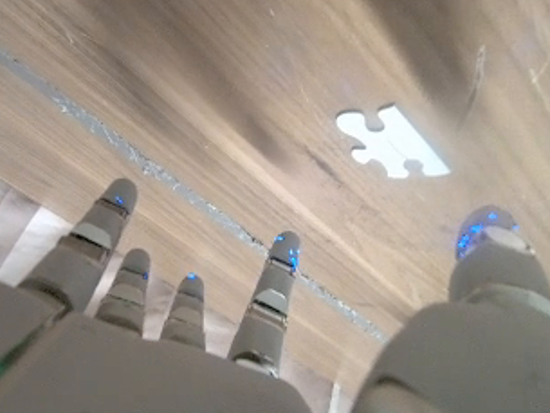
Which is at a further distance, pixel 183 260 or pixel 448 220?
pixel 183 260

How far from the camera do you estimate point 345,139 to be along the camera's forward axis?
189mm

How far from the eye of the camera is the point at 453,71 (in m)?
0.145

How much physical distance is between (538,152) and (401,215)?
72 mm

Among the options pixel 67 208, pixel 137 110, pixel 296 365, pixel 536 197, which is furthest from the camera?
pixel 296 365

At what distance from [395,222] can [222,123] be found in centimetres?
10.7

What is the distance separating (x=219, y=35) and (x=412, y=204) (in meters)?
0.120

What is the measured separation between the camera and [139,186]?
1.011 feet

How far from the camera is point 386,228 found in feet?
0.775

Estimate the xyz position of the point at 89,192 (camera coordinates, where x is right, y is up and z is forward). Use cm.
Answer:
(-17.0, 1.2, 35.6)

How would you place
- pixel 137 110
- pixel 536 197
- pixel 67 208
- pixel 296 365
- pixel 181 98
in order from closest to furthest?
pixel 536 197 < pixel 181 98 < pixel 137 110 < pixel 67 208 < pixel 296 365

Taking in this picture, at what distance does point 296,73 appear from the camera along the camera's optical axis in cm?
16.7

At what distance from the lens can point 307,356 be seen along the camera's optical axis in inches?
23.06

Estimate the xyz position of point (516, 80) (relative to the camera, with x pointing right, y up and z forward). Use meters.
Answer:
(0.077, 0.037, 0.141)

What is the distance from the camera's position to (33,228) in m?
0.442

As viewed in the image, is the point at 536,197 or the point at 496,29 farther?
the point at 536,197

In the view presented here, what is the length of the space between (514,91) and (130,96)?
175 millimetres

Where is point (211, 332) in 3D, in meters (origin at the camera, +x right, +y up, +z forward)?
(-0.092, -0.168, 0.559)

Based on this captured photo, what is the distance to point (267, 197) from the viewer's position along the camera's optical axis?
10.02 inches

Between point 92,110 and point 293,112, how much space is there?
0.431ft

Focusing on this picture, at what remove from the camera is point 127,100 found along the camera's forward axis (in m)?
0.220

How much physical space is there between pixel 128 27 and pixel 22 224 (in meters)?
0.354
